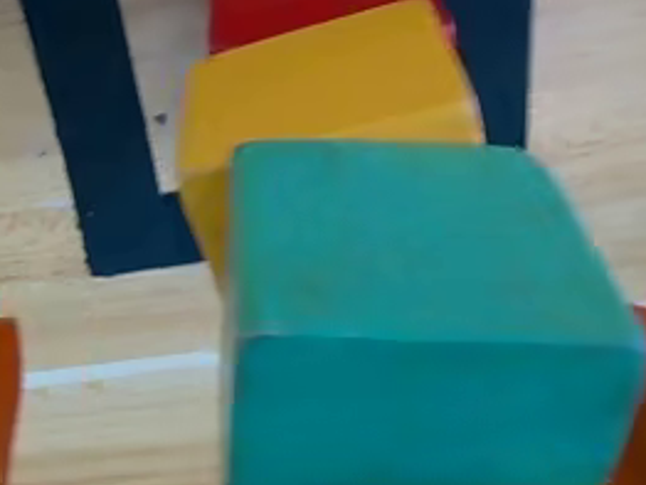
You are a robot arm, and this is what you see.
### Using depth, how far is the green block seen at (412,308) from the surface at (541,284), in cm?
1.4 cm.

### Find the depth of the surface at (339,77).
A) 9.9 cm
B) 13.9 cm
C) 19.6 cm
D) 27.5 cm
B) 13.9 cm

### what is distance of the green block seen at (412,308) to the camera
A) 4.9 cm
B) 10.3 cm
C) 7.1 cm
B) 10.3 cm

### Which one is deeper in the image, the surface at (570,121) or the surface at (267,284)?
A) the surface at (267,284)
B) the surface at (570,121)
B) the surface at (570,121)

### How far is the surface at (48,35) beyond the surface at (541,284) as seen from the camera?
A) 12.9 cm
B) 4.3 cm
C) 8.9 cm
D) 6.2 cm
C) 8.9 cm

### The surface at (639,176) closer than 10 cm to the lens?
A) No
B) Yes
A) No

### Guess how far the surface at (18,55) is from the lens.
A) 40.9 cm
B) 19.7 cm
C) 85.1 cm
B) 19.7 cm

